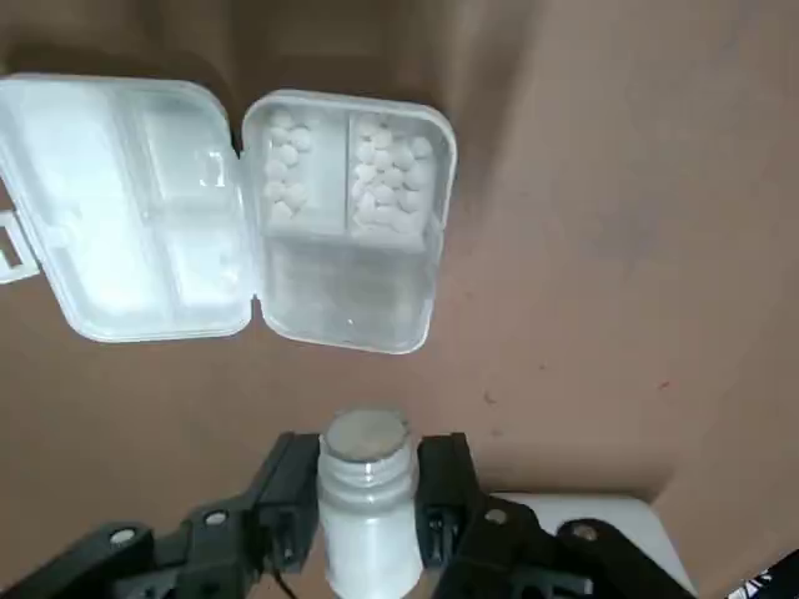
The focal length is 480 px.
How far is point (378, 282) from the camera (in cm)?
20.2
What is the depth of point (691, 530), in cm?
40.2
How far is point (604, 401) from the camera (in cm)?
28.8
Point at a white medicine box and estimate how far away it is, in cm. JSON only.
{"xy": [156, 230], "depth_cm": 18.9}
